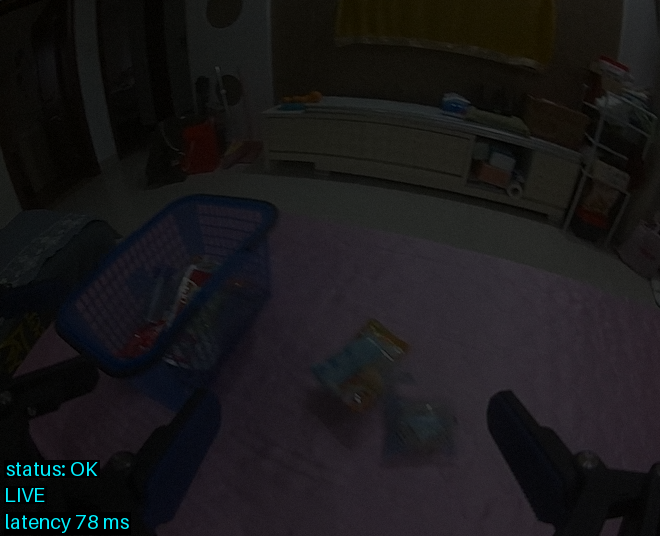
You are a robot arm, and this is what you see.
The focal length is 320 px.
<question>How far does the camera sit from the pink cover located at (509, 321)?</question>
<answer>39.4cm</answer>
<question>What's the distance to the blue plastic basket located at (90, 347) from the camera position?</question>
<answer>22.0cm</answer>
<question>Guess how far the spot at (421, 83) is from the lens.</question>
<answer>158.0cm</answer>
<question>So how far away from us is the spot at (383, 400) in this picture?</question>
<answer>31.7cm</answer>
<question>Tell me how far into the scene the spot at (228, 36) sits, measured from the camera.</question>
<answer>165.1cm</answer>
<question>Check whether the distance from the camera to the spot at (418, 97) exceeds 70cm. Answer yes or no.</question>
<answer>yes</answer>
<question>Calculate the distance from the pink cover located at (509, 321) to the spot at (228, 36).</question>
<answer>225.9cm</answer>
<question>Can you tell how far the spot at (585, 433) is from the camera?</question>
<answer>24.9cm</answer>
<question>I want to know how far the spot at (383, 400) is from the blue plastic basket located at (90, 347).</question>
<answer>29.8cm</answer>
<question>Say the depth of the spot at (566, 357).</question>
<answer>33.8cm</answer>
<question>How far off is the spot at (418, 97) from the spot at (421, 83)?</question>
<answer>8.9cm</answer>
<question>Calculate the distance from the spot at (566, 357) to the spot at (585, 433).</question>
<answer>11.7cm</answer>
